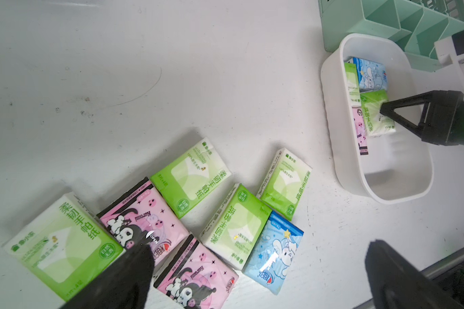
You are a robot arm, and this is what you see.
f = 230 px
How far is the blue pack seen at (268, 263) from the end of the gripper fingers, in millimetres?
approximately 201 millimetres

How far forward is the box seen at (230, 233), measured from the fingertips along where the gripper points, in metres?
approximately 0.114 metres

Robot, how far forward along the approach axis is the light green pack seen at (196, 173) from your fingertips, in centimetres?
approximately 14.2 centimetres

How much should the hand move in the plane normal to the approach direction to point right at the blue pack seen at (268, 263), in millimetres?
right by 9 millimetres, down by 170 millimetres

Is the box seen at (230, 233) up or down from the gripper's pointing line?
down

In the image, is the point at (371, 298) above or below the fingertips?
below

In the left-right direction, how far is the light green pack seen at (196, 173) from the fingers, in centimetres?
left by 7.3 centimetres

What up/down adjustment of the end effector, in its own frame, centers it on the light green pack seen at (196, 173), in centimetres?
down by 7.4 centimetres

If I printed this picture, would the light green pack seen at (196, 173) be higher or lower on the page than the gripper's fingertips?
higher

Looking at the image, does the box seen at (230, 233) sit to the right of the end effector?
no

